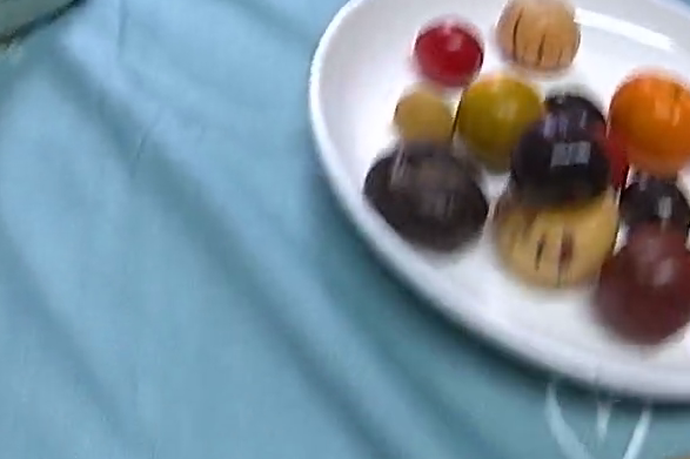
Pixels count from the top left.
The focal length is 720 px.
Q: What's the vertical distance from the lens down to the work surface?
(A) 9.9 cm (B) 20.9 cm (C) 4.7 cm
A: (B) 20.9 cm
